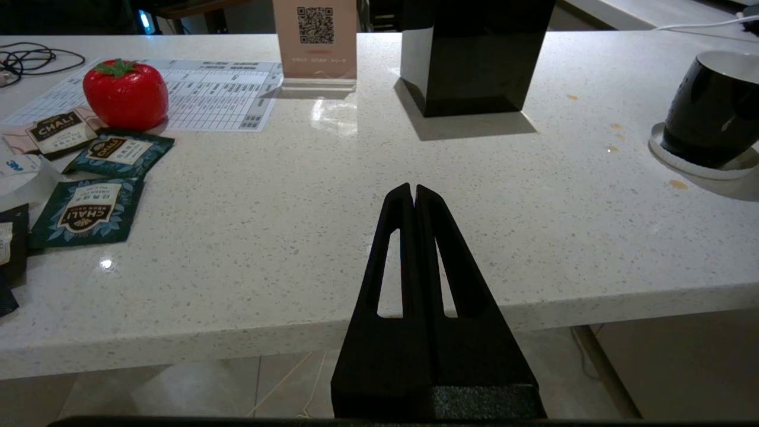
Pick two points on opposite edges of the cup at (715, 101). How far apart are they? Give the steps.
True span ≈ 12.0 cm
Endpoints: (705, 166), (724, 51)
Span in pixels = √((724 - 705)² + (166 - 51)²) = 117 px
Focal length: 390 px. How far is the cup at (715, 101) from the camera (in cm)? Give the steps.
Depth = focal length × true span / span in pixels = 390 × 12.0 / 117 = 40.0 cm
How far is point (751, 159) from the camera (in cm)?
41.0
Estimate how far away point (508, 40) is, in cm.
43.5
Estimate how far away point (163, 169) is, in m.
0.395
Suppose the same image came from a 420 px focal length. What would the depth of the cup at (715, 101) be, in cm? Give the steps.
Depth = focal length × true span / span in pixels = 420 × 12.0 / 117 = 43.1 cm
